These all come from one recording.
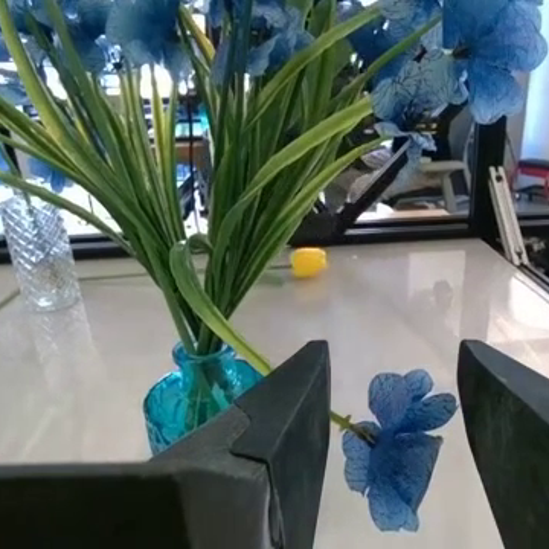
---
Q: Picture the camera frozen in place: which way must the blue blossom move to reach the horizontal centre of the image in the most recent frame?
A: left
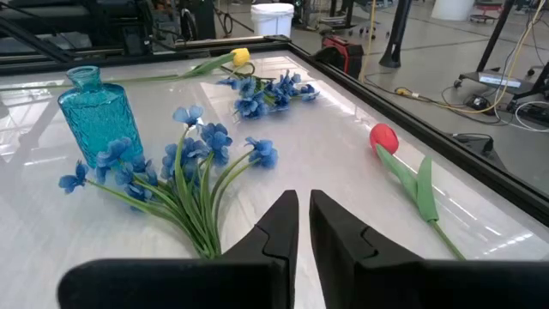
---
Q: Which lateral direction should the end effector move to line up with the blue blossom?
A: left
